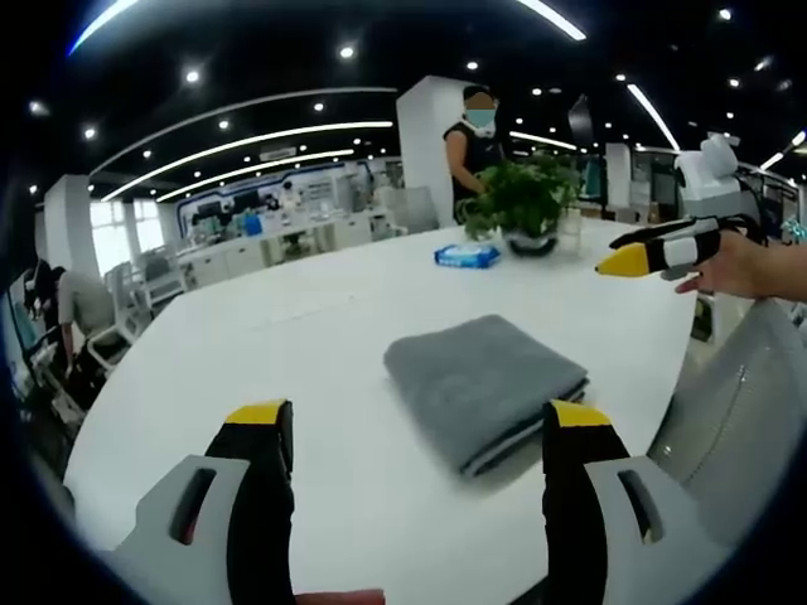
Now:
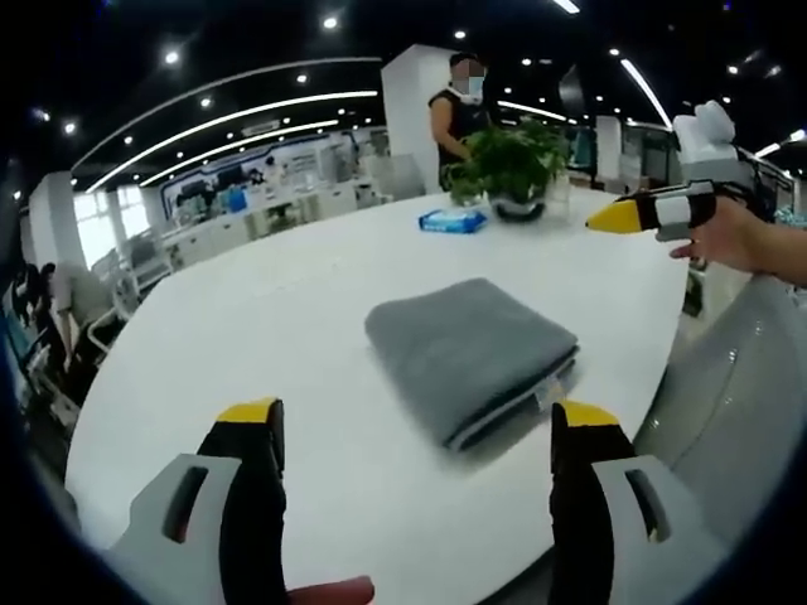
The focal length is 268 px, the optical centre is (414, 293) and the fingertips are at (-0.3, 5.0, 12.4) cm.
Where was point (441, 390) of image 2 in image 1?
[457, 420]
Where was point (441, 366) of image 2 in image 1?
[457, 398]
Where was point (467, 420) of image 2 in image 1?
[482, 448]
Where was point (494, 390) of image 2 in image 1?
[508, 420]
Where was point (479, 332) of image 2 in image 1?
[494, 366]
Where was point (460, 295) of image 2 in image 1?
[475, 331]
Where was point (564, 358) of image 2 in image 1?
[574, 390]
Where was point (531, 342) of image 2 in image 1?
[543, 375]
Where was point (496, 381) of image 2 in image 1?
[509, 412]
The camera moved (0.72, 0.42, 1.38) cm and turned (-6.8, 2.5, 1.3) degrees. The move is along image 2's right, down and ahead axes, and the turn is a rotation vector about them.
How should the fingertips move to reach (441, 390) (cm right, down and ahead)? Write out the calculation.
Match in image 1: (457, 420)
Lens distortion: small
Corrected for the turn = (457, 420) rotated by (6.8, -2.5, -1.3) degrees = (446, 382)
Shift in y = 382 − 390 = -8 px, too small to triangulate
Depth by eye ≈ 20.9 cm
Right of the camera ≈ 2.2 cm
Down from the camera ≈ 7.9 cm
From the fingertips = (right, down, depth) − fingertips = (2.2, 7.9, 20.9) − (-0.3, 5.0, 12.4) = (2.5, 2.9, 8.5) cm
If I closed now, would that point be between the fingertips? no
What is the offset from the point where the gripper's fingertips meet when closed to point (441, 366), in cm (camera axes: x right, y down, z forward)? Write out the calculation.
Match in image 1: (457, 398)
Lens distortion: small
Corrected for the turn = (457, 398) rotated by (6.8, -2.5, -1.3) degrees = (446, 361)
Shift in x = 446 − 441 = 5 px, too small to triangulate
Depth by eye ≈ 22.9 cm
Right of the camera ≈ 2.4 cm
Down from the camera ≈ 6.4 cm
From the fingertips = (right, down, depth) − fingertips = (2.4, 6.4, 22.9) − (-0.3, 5.0, 12.4) = (2.7, 1.4, 10.5) cm
If I closed now, would that point be between the fingertips? no
